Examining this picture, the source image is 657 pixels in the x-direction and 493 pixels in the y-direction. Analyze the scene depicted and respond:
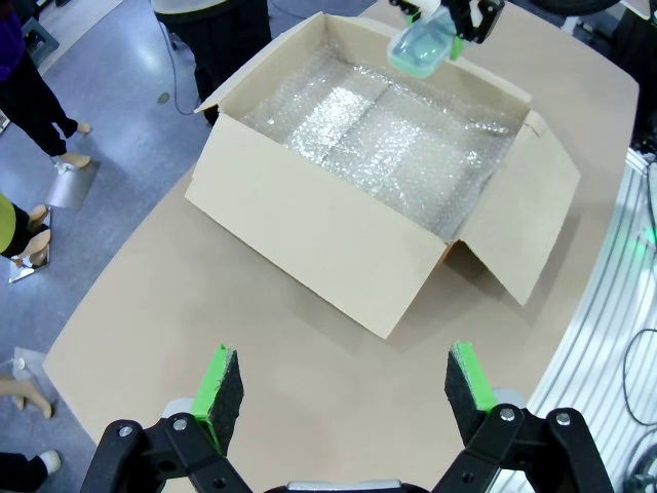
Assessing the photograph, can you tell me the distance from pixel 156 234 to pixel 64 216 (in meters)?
1.54

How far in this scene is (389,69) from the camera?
55.6 centimetres

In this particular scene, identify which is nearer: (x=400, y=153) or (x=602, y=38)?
(x=400, y=153)

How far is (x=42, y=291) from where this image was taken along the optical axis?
144.3 cm

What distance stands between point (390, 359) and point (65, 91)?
108.17 inches

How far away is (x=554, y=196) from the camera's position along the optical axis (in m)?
0.43

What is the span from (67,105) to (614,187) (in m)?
2.77

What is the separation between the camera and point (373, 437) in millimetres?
407

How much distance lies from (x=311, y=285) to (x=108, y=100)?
2.17 meters

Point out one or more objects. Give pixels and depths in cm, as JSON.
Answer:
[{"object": "mint-green case", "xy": [423, 46], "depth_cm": 38.0}]

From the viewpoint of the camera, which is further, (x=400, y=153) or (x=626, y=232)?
(x=626, y=232)

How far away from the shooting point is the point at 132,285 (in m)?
0.49

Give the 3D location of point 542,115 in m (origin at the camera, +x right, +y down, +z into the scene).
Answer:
(0.381, -0.242, 0.554)

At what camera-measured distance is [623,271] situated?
0.59 metres

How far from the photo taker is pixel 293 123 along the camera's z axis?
558 mm

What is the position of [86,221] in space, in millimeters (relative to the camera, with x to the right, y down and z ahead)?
(-1183, -151, 1558)

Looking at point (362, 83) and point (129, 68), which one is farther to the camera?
point (129, 68)

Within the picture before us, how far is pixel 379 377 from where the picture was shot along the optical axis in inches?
17.00
